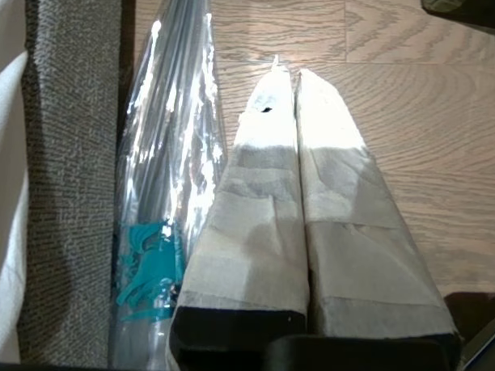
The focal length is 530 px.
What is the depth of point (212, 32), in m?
0.632
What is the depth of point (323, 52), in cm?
64.8
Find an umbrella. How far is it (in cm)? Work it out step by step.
Position in the image: (171, 147)
Endpoints: (126, 123), (222, 134)
Apparent span = sqrt((222 - 126)**2 + (134 - 123)**2) = 97 px
Actual span ~ 10.8 cm
Distance = focal length * actual span / apparent span = 530 * 10.8 / 97 = 59.0 cm
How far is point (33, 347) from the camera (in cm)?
32.3
